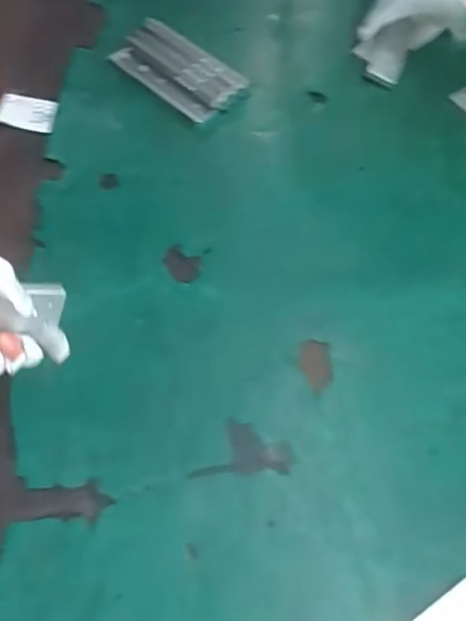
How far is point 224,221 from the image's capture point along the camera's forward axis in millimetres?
593

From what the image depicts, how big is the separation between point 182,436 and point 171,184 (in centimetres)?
28.0

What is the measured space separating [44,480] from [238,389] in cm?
17.7

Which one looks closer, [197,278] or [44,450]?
[44,450]

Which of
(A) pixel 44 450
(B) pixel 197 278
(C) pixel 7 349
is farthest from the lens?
(B) pixel 197 278

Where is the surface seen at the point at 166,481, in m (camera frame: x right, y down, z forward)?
(-0.054, 0.136, 0.450)

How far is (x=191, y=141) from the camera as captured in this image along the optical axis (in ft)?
2.140

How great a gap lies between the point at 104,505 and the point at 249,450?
0.410ft

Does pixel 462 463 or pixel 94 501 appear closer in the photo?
pixel 94 501

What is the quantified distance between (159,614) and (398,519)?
0.199 m

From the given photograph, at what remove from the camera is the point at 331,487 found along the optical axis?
0.467 metres

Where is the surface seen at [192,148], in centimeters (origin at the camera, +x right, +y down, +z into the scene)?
(-4.7, -18.7, 64.4)

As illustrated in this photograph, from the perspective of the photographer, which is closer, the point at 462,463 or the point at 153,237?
the point at 462,463

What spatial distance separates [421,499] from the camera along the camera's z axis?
0.472 meters

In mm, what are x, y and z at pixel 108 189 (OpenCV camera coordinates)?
(-135, -130, 596)

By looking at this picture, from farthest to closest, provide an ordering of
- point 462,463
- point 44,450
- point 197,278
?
point 197,278 > point 462,463 > point 44,450

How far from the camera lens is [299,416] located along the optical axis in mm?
497

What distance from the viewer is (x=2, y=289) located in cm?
38.6

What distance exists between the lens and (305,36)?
0.777 m

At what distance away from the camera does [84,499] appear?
17.05 inches

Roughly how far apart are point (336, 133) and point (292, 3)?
254 mm

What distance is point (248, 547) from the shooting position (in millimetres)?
432

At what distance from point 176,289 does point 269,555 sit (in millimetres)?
246
